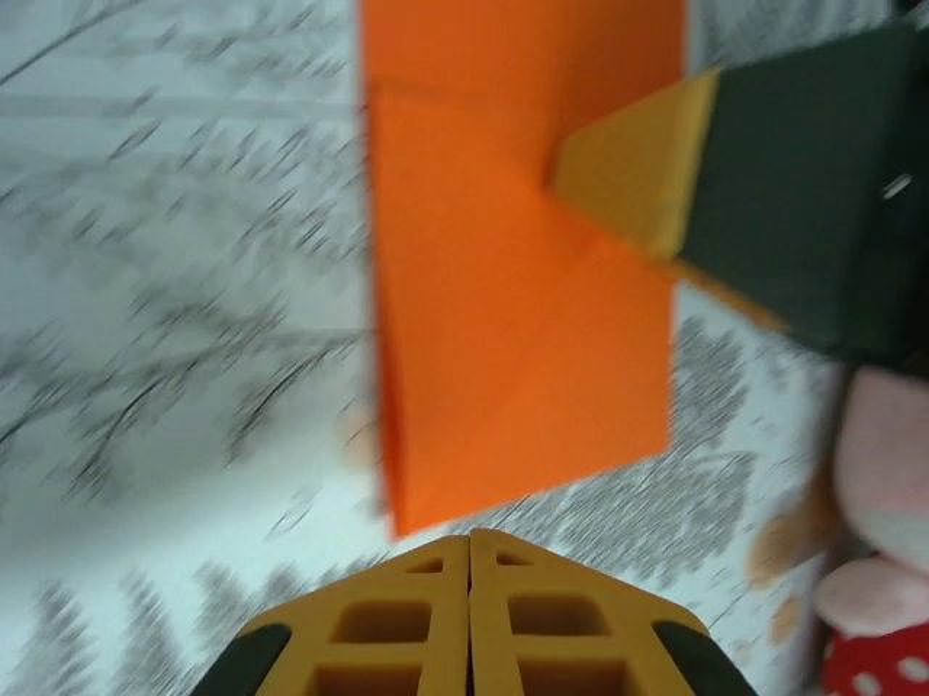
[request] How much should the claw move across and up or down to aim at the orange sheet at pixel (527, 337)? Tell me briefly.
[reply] Adjust 1.5cm to the right and 1.2cm up.
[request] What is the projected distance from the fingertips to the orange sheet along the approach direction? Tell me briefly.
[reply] Roughly 6.2cm ahead of the tips.
